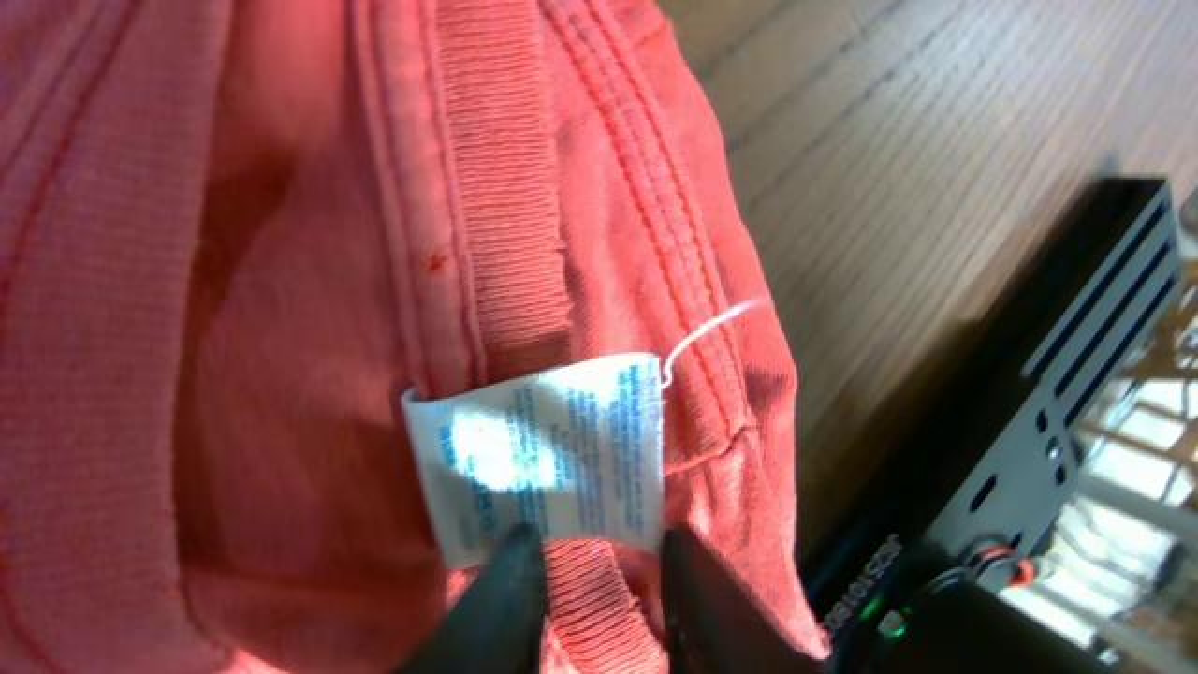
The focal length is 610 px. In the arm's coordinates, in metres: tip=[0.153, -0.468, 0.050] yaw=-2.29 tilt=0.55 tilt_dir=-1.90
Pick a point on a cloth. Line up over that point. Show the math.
Cloth: at (356, 199)
Going straight down, the gripper lands at: (597, 553)
Error right in the image ≈ -0.029 m
Error up in the image ≈ 0.054 m
Image right, in the arm's axes = (cos(yaw), sin(yaw)) = (cos(-2.29), sin(-2.29)) = (-0.659, -0.752)
Image up, in the arm's axes = (-sin(yaw), cos(yaw)) = (0.752, -0.659)
Move = error right × image right + error up × image up = -0.029 × (-0.659, -0.752) + 0.054 × (0.752, -0.659) = (0.060, -0.014) m
Target = tip + move = (0.153, -0.468) + (0.060, -0.014) = (0.213, -0.482) m
Distance to move = √(0.060² + (-0.014)²) = 0.062 m
Lined up before the move (within 0.02 m)? 0.062 ≥ 0.02, so no
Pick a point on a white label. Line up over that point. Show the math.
White label: at (538, 448)
Going straight down, the gripper lands at: (597, 553)
Error right in the image ≈ -0.009 m
Error up in the image ≈ 0.020 m
Image right, in the arm's axes = (cos(yaw), sin(yaw)) = (cos(-2.29), sin(-2.29)) = (-0.659, -0.752)
Image up, in the arm's axes = (-sin(yaw), cos(yaw)) = (0.752, -0.659)
Move = error right × image right + error up × image up = -0.009 × (-0.659, -0.752) + 0.020 × (0.752, -0.659) = (0.021, -0.006) m
Target = tip + move = (0.153, -0.468) + (0.021, -0.006) = (0.174, -0.474) m
Distance to move = √(0.021² + (-0.006)²) = 0.022 m
Lined up before the move (within 0.02 m)? 0.022 ≥ 0.02, so no
